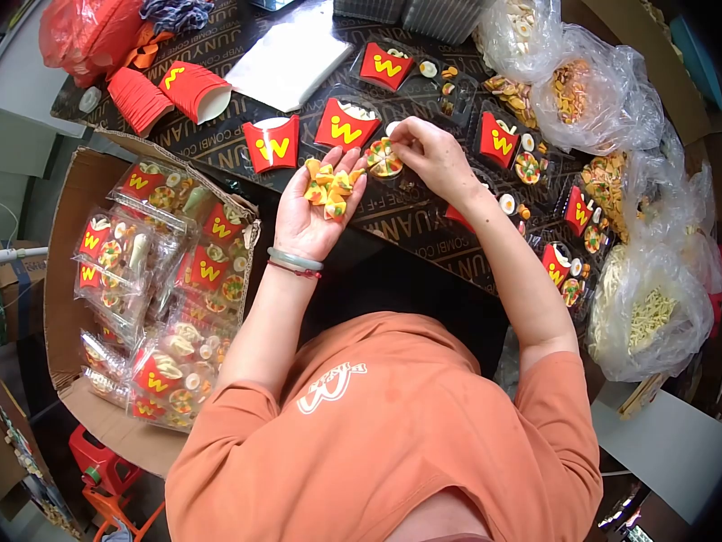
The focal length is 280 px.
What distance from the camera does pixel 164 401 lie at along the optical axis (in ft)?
1.356

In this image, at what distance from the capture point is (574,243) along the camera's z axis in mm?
433

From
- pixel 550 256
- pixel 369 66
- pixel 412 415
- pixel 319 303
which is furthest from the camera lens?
pixel 319 303

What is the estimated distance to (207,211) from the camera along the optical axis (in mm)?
508

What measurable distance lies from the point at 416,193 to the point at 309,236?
0.597 ft

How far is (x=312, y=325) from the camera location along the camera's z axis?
0.569 m

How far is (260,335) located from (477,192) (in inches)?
11.77

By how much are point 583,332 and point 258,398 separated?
0.654 metres

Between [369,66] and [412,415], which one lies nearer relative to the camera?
[412,415]

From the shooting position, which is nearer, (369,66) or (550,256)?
(369,66)

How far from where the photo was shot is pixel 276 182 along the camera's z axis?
1.206 feet

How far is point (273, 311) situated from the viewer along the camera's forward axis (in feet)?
0.968

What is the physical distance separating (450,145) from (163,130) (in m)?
0.444

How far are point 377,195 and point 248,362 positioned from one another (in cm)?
28.0

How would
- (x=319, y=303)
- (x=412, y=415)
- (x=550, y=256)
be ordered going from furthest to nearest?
1. (x=319, y=303)
2. (x=550, y=256)
3. (x=412, y=415)

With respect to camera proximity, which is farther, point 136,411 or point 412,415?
point 136,411

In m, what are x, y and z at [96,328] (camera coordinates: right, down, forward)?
(-0.753, 0.161, 0.502)

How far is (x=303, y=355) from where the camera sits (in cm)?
39.2

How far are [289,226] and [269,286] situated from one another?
0.233 ft

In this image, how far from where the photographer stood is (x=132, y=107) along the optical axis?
0.288 metres

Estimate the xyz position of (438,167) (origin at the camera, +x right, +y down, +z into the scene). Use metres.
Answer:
(0.091, -0.119, 0.294)

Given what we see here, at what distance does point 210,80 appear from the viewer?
30.6cm

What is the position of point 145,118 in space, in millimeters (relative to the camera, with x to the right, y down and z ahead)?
(-343, -251, 293)
